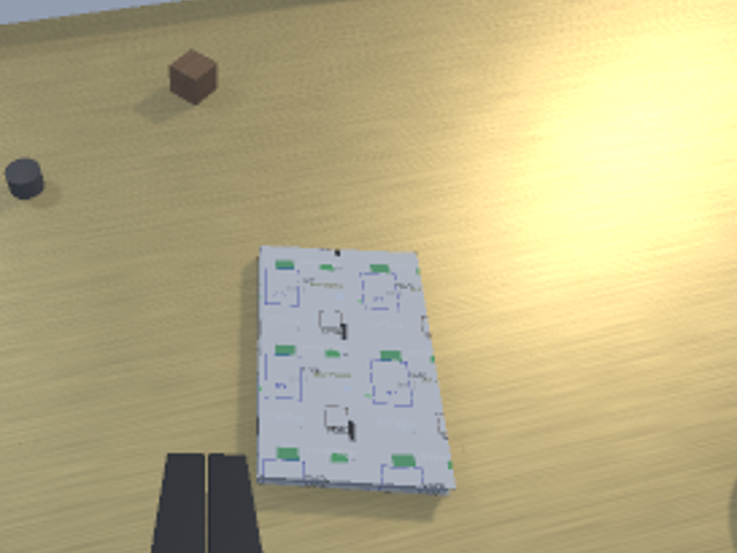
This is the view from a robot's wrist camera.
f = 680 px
From this vantage point, how far off is the block @ <193, 76>? [inches] A rough figure will do.
Answer: 24 in
Which would the camera see as farther away: the spot at pixel <411, 241> or the book @ <346, 373>?
Answer: the spot at pixel <411, 241>
Which is nearer to the camera, would you say: the cylinder @ <25, 179> or the spot at pixel <670, 268>?
Answer: the cylinder @ <25, 179>
Tell me the distance from the viewpoint to the spot at pixel <357, 52>. [inches] A rough figure will do.
Answer: 28 in
